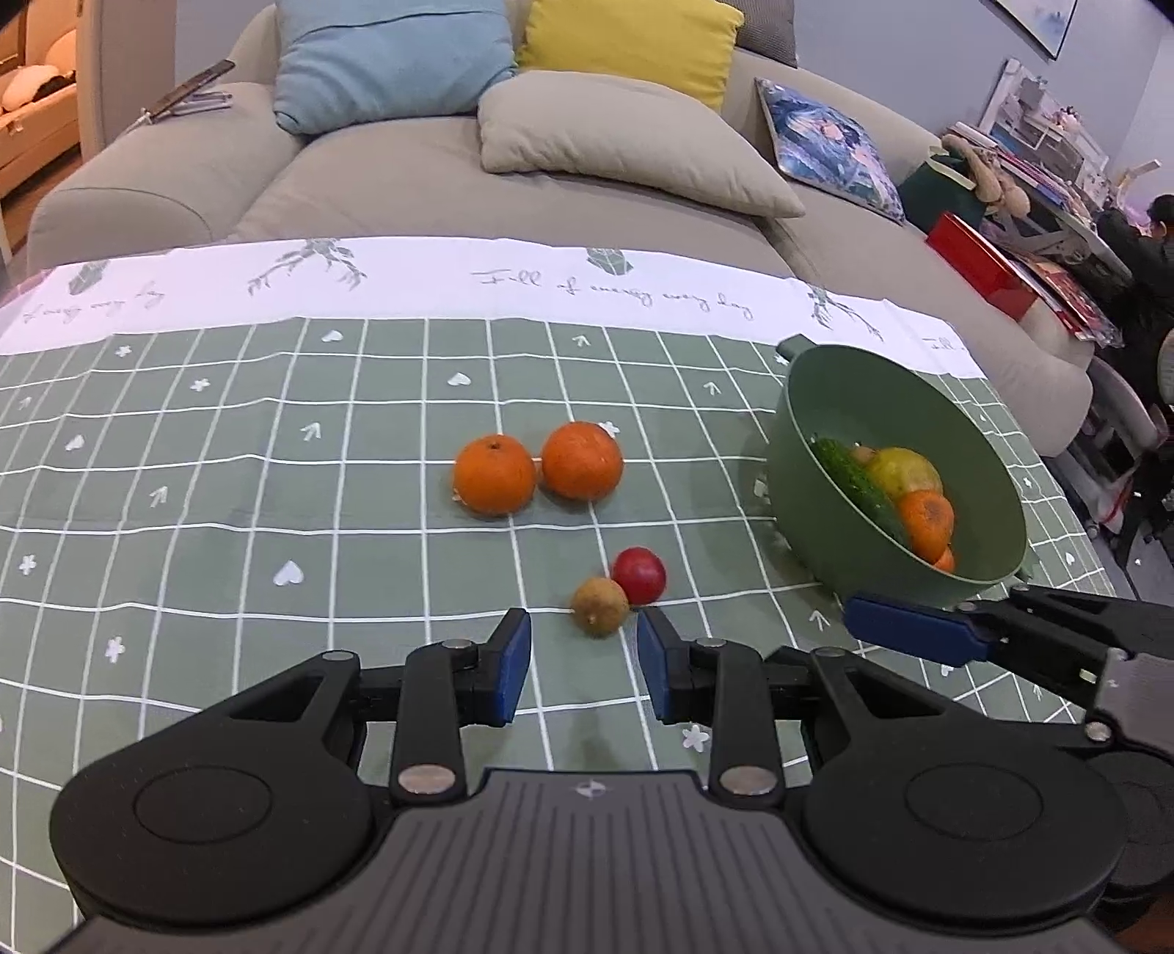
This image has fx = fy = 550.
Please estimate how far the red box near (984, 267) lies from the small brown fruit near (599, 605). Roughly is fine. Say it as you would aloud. One hundred eleven centimetres
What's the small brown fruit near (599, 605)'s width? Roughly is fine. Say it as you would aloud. Three centimetres
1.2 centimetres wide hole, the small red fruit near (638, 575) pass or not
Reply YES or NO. NO
